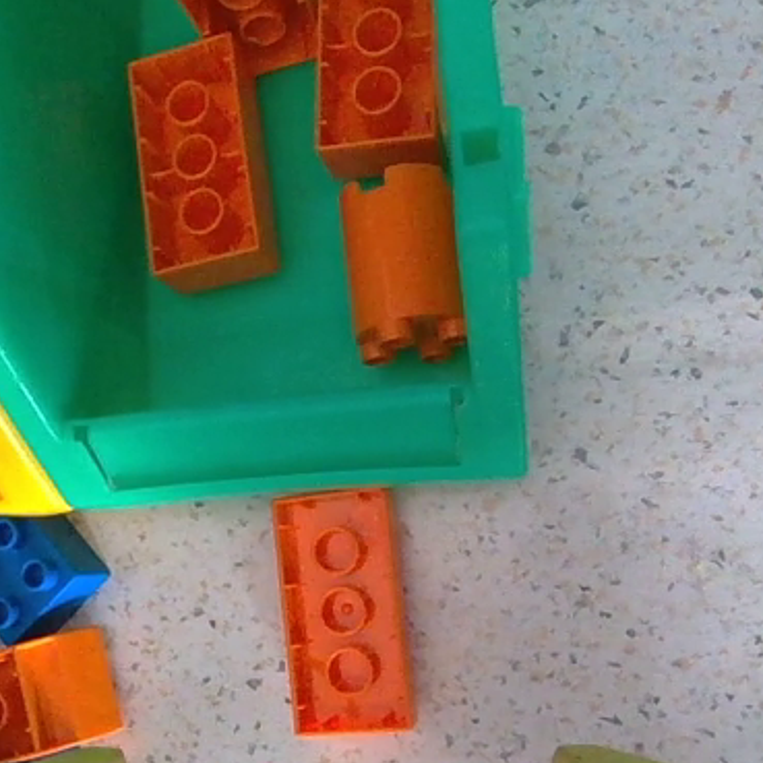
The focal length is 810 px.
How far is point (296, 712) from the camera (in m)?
0.215
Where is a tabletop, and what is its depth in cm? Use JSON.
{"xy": [695, 398], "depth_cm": 20.5}
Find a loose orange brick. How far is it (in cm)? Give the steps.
Position in the image: (344, 611)
Edges: (287, 620), (402, 607)
Apparent size = √((402 − 287)² + (620 − 607)²) = 116 px
Physical size ≈ 3.2 cm
Depth = focal length × physical size / apparent size = 810 × 3.2 / 116 = 22.3 cm
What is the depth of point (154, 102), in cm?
22.9
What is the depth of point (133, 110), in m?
0.225
